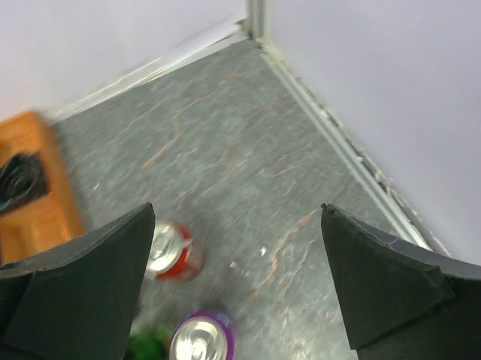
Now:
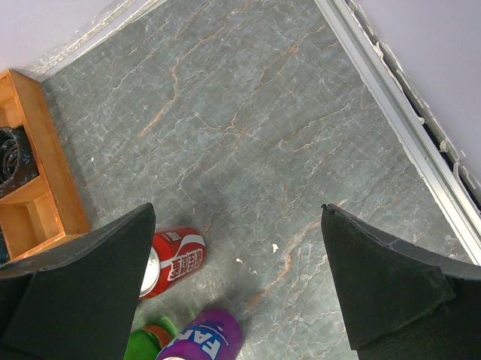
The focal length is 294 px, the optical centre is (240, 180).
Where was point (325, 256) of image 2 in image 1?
[305, 254]
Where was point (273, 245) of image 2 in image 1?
[262, 249]
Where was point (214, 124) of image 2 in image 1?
[208, 157]
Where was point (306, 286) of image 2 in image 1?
[291, 281]
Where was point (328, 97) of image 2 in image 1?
[294, 138]
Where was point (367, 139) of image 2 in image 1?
[326, 166]
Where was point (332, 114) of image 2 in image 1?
[299, 150]
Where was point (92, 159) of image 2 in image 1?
[96, 186]
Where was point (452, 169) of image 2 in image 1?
[386, 192]
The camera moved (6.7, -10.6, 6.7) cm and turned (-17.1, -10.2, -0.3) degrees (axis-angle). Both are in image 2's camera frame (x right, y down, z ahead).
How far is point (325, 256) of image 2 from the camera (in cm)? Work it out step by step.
Match in image 1: (305, 254)
Lens distortion: small
Corrected for the turn = (305, 254) rotated by (17.1, 10.2, 0.3) degrees = (360, 167)
Parallax in y = 167 − 256 = -89 px
Pixels from centre = 167 − 180 = -13 px
Depth = (focal length × move down − pixels from centre × move ahead) ÷ parallax = (294 × (-10.6) − (-13) × 6.7) ÷ (-89) = (-3116.4 − (-87.1)) ÷ (-89) = -3029.3 ÷ (-89) = 34.0 cm
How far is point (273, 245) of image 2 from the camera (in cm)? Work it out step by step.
Match in image 1: (262, 249)
Lens distortion: small
Corrected for the turn = (262, 249) rotated by (17.1, 10.2, 0.3) degrees = (315, 161)
Parallax in y = 161 − 245 = -84 px
Pixels from centre = 161 − 180 = -19 px
Depth = (focal length × move down − pixels from centre × move ahead) ÷ parallax = (294 × (-10.6) − (-19) × 6.7) ÷ (-84) = (-3116.4 − (-127.3)) ÷ (-84) = -2989.1 ÷ (-84) = 35.6 cm
